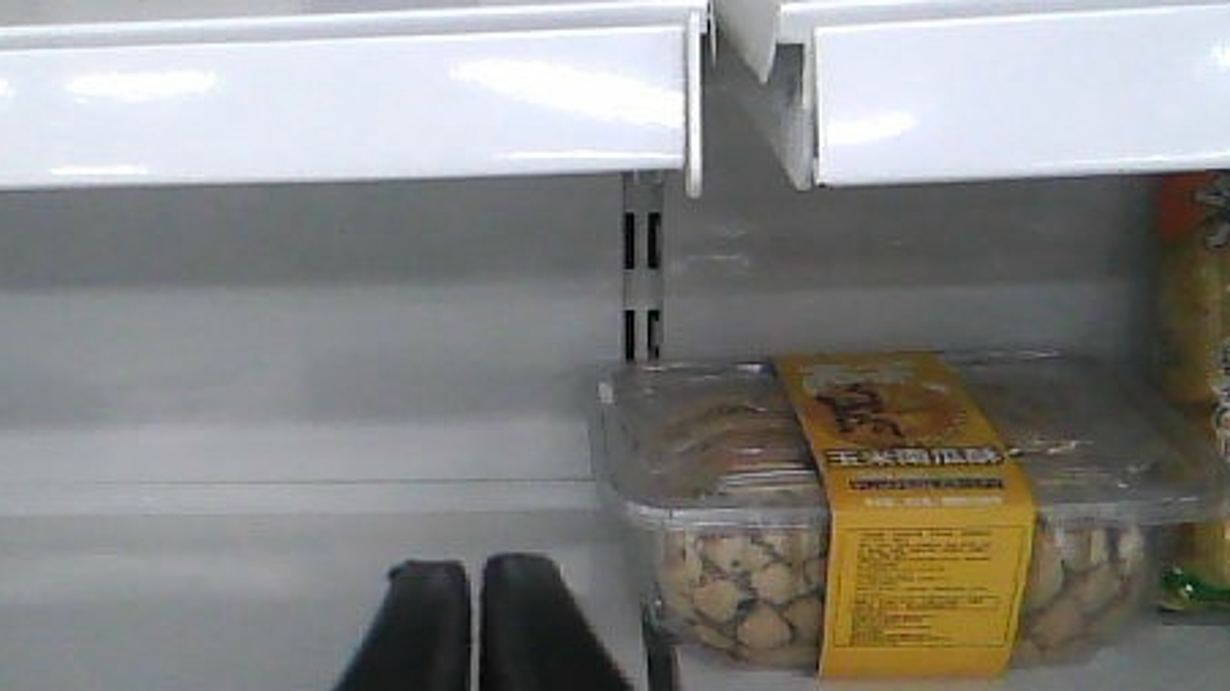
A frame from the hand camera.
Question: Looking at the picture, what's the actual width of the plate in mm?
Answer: Not in frame

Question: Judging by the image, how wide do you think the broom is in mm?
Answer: No broom visible

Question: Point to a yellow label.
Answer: x=904, y=515

